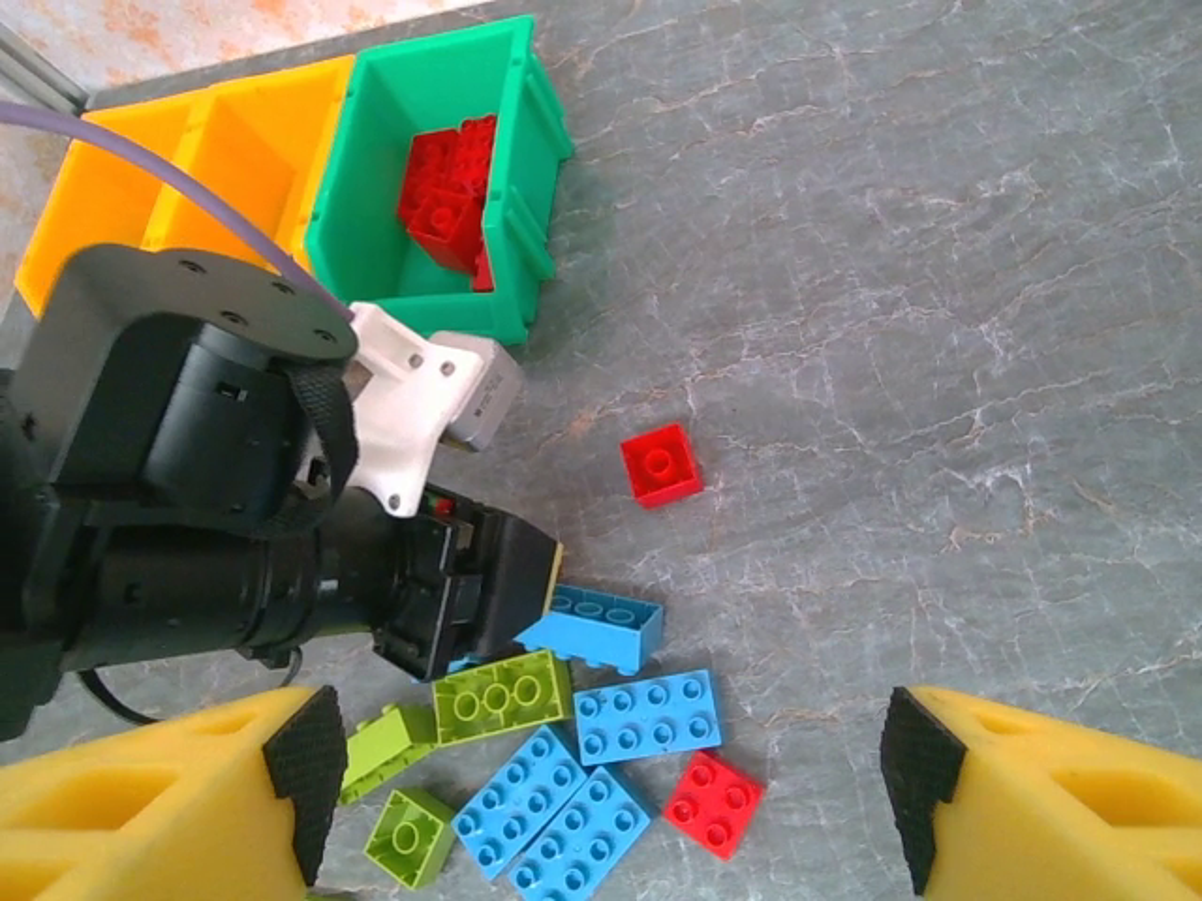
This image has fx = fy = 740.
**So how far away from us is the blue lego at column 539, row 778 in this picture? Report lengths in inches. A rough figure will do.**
13

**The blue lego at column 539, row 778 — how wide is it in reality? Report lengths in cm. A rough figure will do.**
3

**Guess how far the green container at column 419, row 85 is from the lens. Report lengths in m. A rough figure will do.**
0.46

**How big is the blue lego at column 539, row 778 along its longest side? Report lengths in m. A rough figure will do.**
0.06

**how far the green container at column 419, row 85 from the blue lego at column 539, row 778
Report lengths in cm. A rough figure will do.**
41

